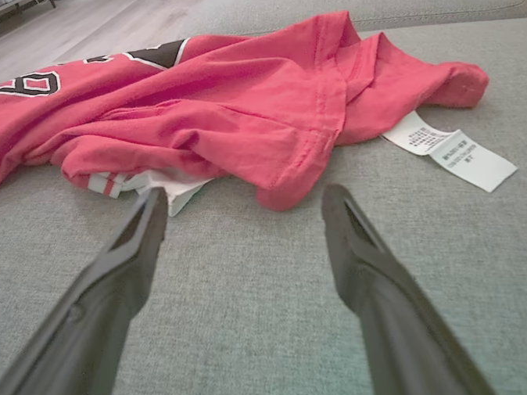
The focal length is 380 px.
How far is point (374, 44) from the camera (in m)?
0.279
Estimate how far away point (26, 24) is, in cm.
257.0
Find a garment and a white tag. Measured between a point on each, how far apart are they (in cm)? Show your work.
Garment: at (205, 107), depth ≈ 20.8 cm
White tag: at (462, 156), depth ≈ 19.8 cm
Gap across the image ≈ 13.6 cm
Depth gap = 20.8 - 19.8 = 1.0 cm
Distance = √(gap across the image² + depth gap²) = √(13.6² + 1.0²) = 13.6 cm
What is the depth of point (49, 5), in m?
2.992
